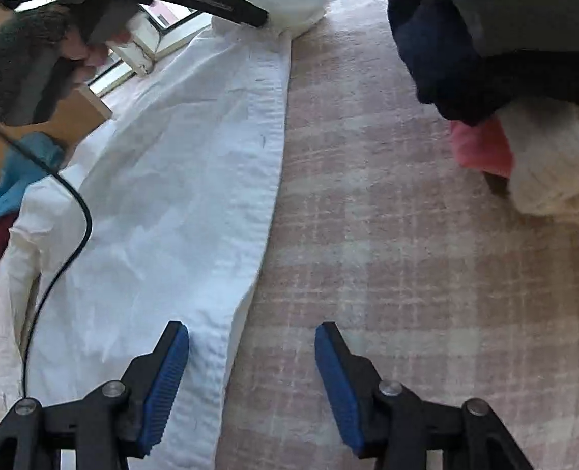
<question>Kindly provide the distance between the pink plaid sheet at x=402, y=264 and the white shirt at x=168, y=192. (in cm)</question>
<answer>roughly 14.9 centimetres</answer>
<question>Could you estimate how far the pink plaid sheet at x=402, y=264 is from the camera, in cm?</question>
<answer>About 13.3 centimetres.</answer>
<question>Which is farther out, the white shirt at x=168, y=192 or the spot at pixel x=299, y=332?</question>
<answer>The white shirt at x=168, y=192 sits farther back.</answer>
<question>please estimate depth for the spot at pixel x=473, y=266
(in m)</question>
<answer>0.119 metres.</answer>
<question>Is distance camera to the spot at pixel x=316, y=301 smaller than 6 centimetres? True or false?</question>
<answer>False</answer>
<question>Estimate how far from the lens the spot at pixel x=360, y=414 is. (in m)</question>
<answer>0.075 metres, roughly.</answer>
